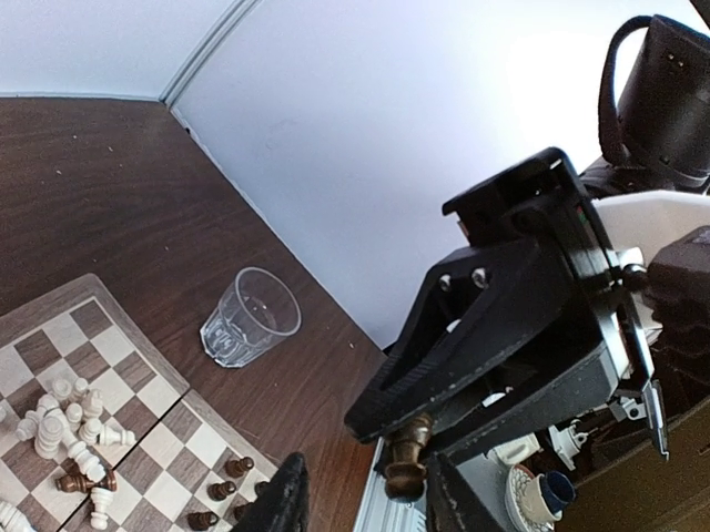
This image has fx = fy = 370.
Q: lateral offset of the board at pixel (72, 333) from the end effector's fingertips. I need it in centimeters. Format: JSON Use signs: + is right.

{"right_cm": -24.0}

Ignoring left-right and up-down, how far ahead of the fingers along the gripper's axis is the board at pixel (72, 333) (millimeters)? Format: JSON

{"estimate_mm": 132}

